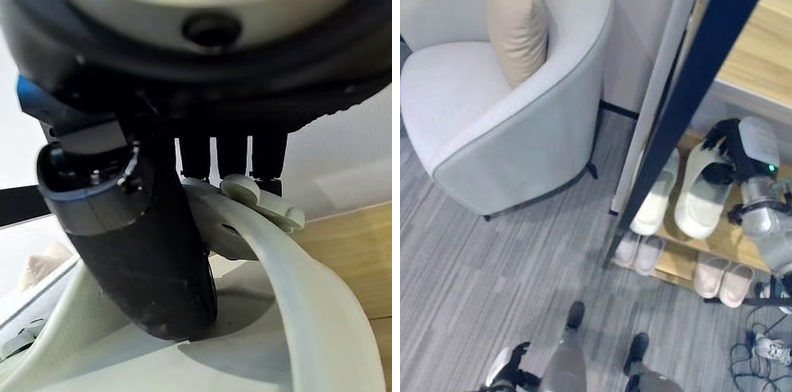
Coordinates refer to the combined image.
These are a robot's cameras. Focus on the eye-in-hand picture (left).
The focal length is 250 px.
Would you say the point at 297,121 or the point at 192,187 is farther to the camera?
the point at 192,187

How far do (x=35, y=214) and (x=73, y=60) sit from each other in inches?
7.16

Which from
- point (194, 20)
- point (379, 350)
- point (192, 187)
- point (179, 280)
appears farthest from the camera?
point (379, 350)

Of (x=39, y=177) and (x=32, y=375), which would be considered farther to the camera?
(x=32, y=375)

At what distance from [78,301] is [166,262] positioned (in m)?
0.053

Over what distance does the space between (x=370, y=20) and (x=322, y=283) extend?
54 millimetres

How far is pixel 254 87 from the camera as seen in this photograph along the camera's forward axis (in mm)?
51

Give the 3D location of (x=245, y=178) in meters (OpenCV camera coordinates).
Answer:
(0.018, -0.007, 0.091)

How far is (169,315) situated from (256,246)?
1.37 inches

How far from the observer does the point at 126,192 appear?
5.1cm

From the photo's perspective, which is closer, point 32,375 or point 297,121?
point 297,121

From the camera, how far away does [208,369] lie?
0.083 meters

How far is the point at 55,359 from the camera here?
9.6 cm

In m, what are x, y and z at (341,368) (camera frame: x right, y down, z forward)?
(0.029, 0.034, 0.048)

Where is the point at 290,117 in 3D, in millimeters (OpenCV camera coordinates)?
(24, -20, 65)

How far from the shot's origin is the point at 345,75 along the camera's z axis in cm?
5.0

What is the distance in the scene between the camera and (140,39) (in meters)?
0.045

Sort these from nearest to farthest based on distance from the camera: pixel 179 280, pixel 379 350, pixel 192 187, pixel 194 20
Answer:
pixel 194 20, pixel 179 280, pixel 192 187, pixel 379 350

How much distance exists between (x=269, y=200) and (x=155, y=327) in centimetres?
6.0

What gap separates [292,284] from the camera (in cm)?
5.4

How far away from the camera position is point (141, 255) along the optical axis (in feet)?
0.199

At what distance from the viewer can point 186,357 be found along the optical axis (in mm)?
88

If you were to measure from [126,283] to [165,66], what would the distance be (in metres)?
0.053
